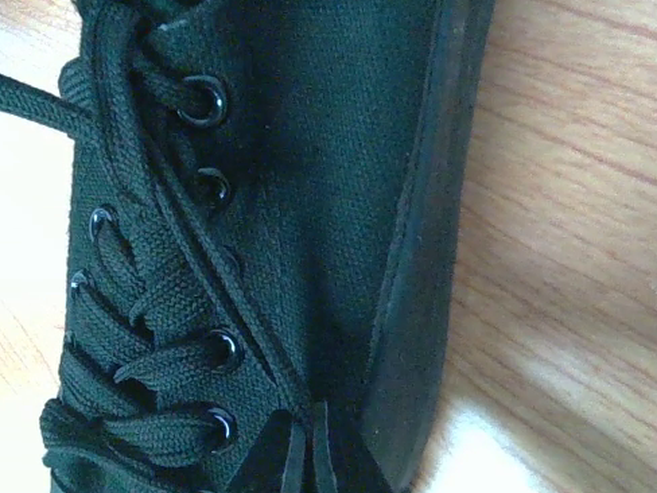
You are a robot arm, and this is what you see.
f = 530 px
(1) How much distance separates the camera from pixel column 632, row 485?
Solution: About 9.5 centimeters.
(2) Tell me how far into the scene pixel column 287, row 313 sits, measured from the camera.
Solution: Around 10.2 centimeters.
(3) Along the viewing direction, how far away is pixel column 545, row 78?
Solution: Pixel column 545, row 78 sits about 10.4 centimeters away.
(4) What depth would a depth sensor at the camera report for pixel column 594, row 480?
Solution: It's about 9.8 centimeters away.
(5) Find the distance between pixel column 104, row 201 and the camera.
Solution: Roughly 10.4 centimeters from the viewpoint.
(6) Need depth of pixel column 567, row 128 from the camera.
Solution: The depth is 10.2 centimeters.
